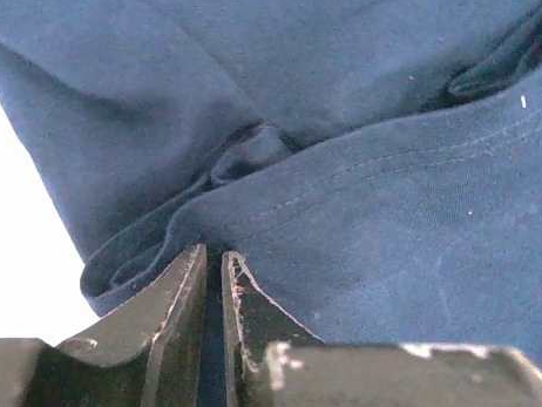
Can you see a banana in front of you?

No, there isn't one.

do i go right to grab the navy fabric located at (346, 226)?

yes

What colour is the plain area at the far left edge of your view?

White.

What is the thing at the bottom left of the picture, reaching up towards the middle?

It is part of your own gripper, with worn, scuffed edges.

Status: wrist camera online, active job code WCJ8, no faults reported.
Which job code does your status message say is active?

WCJ8

